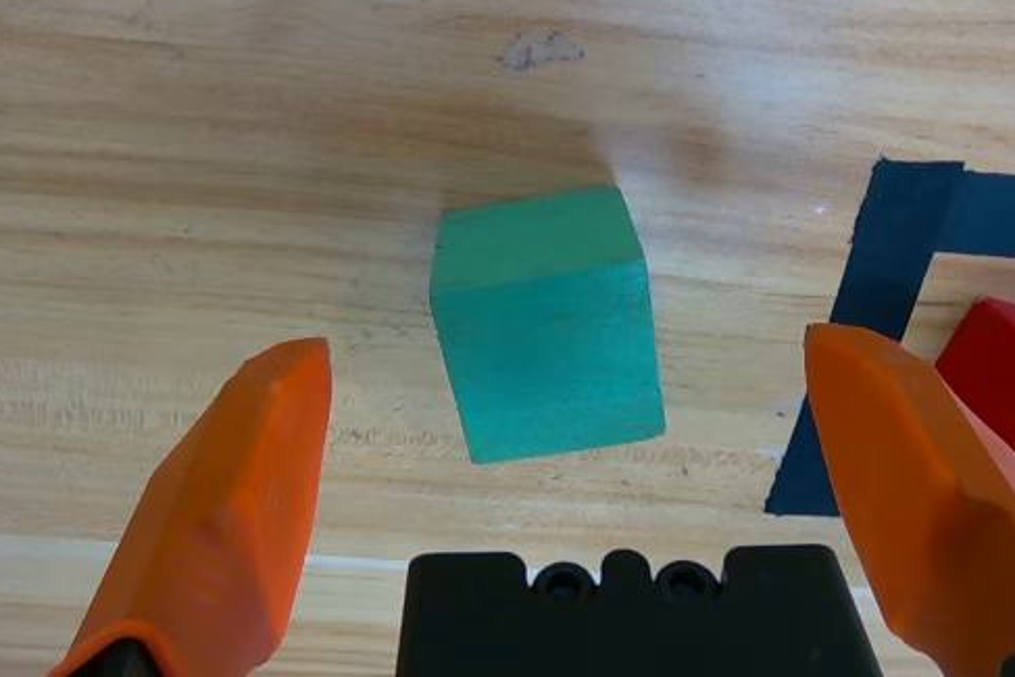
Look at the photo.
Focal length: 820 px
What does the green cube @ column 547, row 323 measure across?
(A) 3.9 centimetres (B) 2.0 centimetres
(A)

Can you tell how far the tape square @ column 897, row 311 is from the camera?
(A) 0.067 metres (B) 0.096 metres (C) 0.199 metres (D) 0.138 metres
(C)

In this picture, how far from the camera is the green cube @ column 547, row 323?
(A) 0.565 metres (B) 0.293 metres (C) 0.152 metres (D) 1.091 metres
(C)

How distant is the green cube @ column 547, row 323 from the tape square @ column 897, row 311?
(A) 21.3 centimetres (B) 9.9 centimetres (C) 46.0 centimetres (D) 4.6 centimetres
(B)

